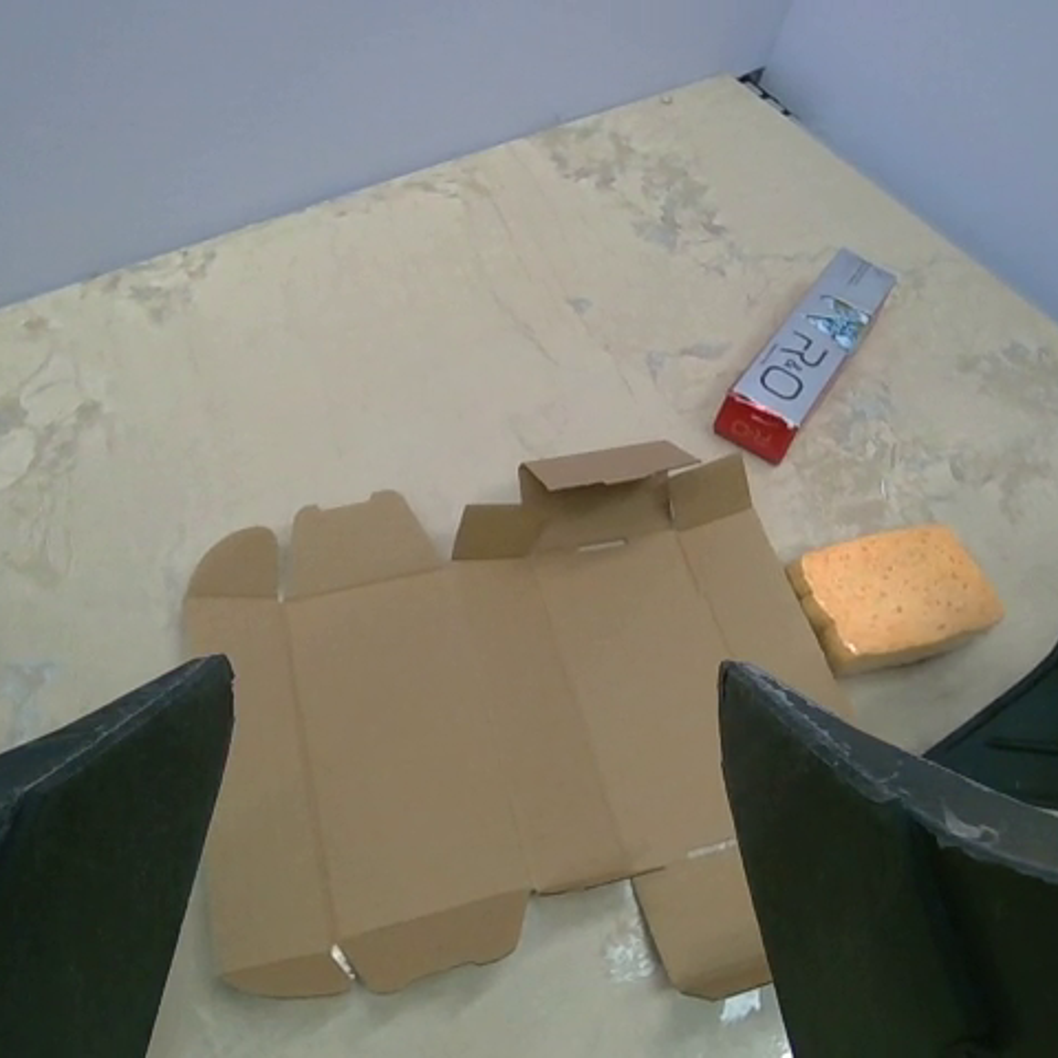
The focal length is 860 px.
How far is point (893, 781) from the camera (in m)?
0.091
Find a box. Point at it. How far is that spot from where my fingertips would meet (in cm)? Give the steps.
Where the fingertips would meet: pixel (471, 678), depth ≈ 14.8 cm
Box: pixel (781, 386), depth ≈ 53.6 cm
Ahead = object depth - fingertip depth = 53.6 - 14.8 = 38.8 cm
Right of the fingertips ≈ 17.2 cm
Down from the fingertips ≈ -11.8 cm
Straight-line distance = sqrt(ahead^2 + right^2 + down^2) = sqrt(38.8^2 + 17.2^2 + (-11.8)^2) = 44.1 cm
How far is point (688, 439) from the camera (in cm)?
55.7
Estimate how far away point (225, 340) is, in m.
0.544
